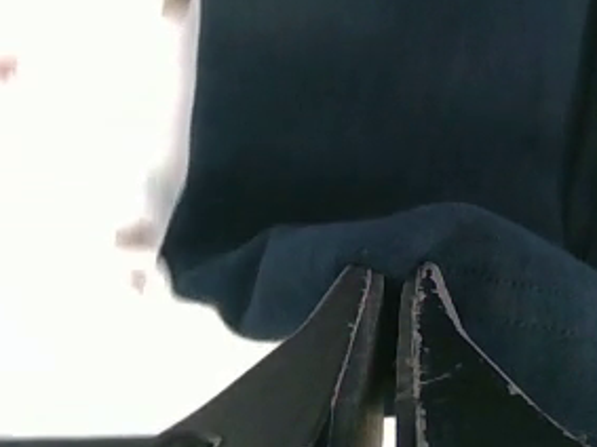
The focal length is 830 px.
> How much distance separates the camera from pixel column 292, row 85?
21.5 cm
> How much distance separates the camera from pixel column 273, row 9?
20.7 cm
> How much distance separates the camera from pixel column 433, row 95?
22.7 cm
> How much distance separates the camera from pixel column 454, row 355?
9.8 cm
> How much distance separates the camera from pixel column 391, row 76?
22.1 cm
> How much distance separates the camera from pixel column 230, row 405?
8.7 cm
